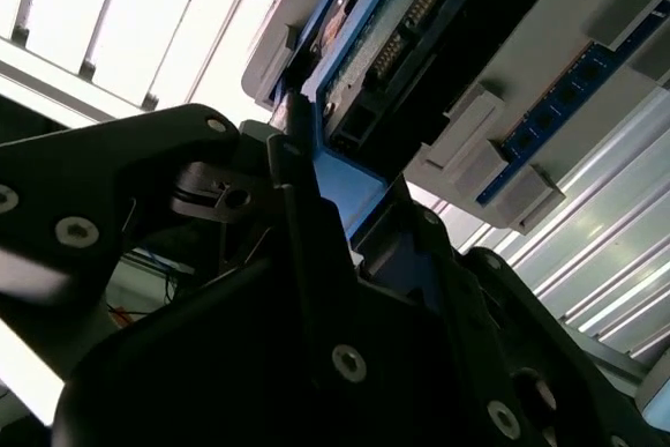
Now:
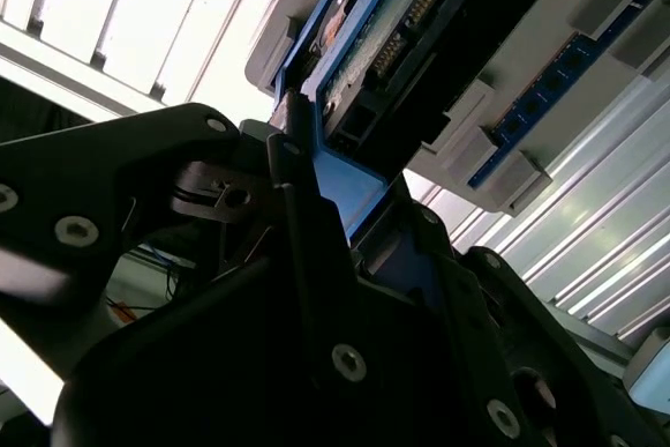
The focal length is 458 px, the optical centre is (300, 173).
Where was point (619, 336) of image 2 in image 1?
[632, 354]
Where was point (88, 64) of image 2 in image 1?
[76, 74]
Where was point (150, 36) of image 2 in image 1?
[141, 45]
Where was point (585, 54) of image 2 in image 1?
[602, 66]
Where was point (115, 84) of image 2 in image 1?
[106, 96]
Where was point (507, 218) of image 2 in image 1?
[517, 235]
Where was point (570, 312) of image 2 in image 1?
[580, 330]
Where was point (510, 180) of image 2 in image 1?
[520, 196]
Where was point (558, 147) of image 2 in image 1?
[571, 161]
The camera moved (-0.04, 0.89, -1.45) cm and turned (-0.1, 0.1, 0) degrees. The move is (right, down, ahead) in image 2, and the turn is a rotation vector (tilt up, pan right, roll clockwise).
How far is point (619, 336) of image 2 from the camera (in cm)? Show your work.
Match in image 1: (632, 354)
Lens distortion: small
Without the rotation = (632, 354) rotated by (0.1, -0.1, 0) degrees = (631, 353)
Shift in y = 353 - 336 = 17 px
Pixels from centre = 353 - 173 = 180 px
Depth = (focal length * move down - pixels from centre * move ahead) / shift = (458 * 0.89 - 180 * (-1.45)) / 17 = (407.62 - (-261)) / 17 = 668.62 / 17 = 39.3 cm
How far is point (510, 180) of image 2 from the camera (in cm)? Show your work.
Match in image 1: (520, 196)
Lens distortion: small
Without the rotation = (520, 196) rotated by (0.1, -0.1, 0) degrees = (519, 195)
Shift in y = 195 - 180 = 15 px
Pixels from centre = 195 - 173 = 22 px
Depth = (focal length * move down - pixels from centre * move ahead) / shift = (458 * 0.89 - 22 * (-1.45)) / 15 = (407.62 - (-31.9)) / 15 = 439.52 / 15 = 29.3 cm
